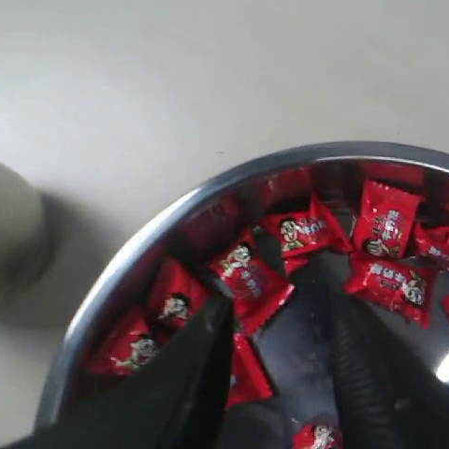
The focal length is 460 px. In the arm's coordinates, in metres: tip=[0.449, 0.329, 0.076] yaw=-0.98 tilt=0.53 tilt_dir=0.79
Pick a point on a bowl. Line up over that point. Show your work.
Bowl: pixel (111, 291)
Spot straight below the gripper: (304, 308)
Offset right in the picture ≈ -0.072 m
Offset up in the picture ≈ 0.008 m
Picture right, in the arm's axes = (cos(yaw), sin(yaw)) = (cos(-0.98), sin(-0.98)) = (0.557, -0.830)
Picture up, in the arm's axes = (-sin(yaw), cos(yaw)) = (0.830, 0.557)
Move = offset right × picture right + offset up × picture up = -0.072 × (0.557, -0.830) + 0.008 × (0.830, 0.557) = (-0.033, 0.064) m
Target = tip + move = (0.449, 0.329) + (-0.033, 0.064) = (0.416, 0.393) m
Distance to move = √((-0.033)² + 0.064²) = 0.072 m
Lined up already (within 0.02 m)? 0.072 ≥ 0.02, so no
